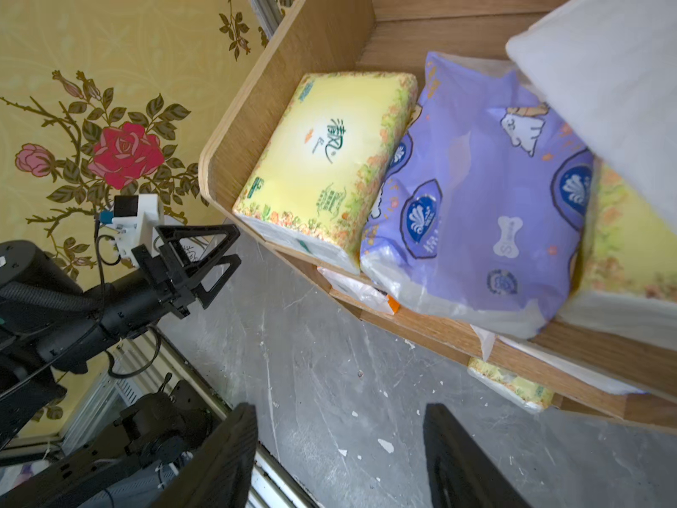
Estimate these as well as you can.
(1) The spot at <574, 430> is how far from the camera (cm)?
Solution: about 38.1 cm
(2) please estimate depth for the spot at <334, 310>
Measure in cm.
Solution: about 54.5 cm
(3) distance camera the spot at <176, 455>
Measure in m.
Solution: about 0.446 m
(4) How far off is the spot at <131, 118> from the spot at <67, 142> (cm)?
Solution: about 11.0 cm
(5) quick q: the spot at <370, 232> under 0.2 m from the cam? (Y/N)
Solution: Y
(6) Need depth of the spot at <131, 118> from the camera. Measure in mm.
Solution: about 540 mm
